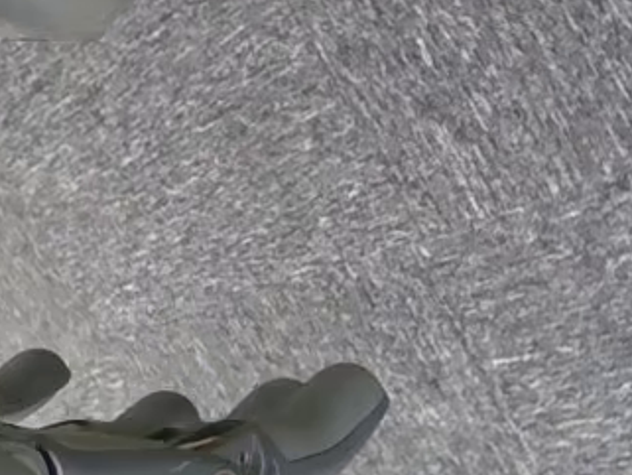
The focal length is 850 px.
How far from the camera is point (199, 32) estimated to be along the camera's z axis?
83.1 centimetres

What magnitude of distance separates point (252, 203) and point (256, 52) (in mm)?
163

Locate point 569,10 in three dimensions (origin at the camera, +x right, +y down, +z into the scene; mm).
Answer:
(176, -161, 661)

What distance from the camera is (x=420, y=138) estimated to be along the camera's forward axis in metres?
0.767

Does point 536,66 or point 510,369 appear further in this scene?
point 510,369

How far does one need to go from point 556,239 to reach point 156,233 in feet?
1.489

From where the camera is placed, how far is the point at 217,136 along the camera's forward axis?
88.0 centimetres

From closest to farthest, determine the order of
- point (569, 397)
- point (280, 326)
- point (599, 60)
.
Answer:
point (599, 60) → point (569, 397) → point (280, 326)

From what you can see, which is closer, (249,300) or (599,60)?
(599,60)

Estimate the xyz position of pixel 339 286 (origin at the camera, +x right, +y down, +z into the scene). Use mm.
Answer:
(20, 51, 888)

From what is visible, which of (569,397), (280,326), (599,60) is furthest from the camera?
(280,326)

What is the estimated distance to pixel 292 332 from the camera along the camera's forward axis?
0.950m

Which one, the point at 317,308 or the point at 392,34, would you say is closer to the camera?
the point at 392,34

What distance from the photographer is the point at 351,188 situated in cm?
82.5

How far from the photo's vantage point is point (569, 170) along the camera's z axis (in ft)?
2.345

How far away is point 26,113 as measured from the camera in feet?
3.341

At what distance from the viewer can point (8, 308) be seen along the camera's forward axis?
1.240 meters

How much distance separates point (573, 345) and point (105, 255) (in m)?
0.565

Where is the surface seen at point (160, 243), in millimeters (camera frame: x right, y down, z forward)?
(-187, 7, 998)

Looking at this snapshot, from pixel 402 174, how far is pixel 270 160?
0.463 feet

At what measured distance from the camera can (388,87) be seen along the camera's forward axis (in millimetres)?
759

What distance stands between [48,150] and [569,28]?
63.2cm

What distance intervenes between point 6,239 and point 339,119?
59.9 cm
